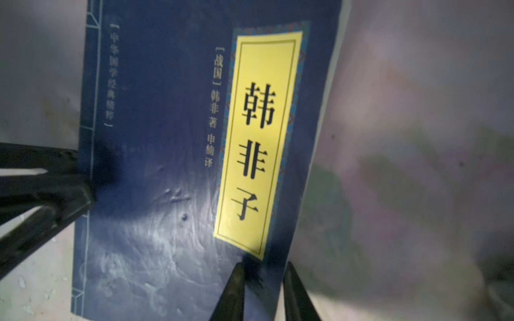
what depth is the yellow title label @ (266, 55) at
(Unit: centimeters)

It's roughly 7.5 cm from the lens.

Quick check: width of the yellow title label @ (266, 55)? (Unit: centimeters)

About 2.7 cm, judging by the image.

